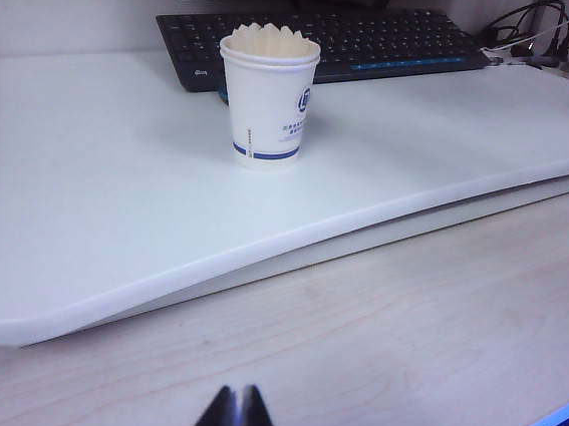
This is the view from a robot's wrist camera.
how far away is the wooden desk at pixel (377, 356) from the camera in this shot
Round it.

~11 inches

Find the real distance, not the image one, between the spot at pixel (493, 340) and the wooden desk at pixel (377, 356). Round it.

~3 inches

How long would a straight line from the spot at pixel (43, 180) to the spot at pixel (514, 304) be? Round it.

~14 inches

Find the depth of the spot at pixel (259, 229). Round it.

~12 inches

Is the spot at pixel (9, 238) more distant from the camera than 4 inches?

Yes

Which is nearer to the camera, would you say: the spot at pixel (19, 288) or the spot at pixel (43, 180)?

The spot at pixel (19, 288)

Depth difference? the spot at pixel (493, 340) vs. the spot at pixel (496, 420). Round it.

~2 inches

How far away does the spot at pixel (514, 304) sit from the point where this was shot? Round it.

~13 inches

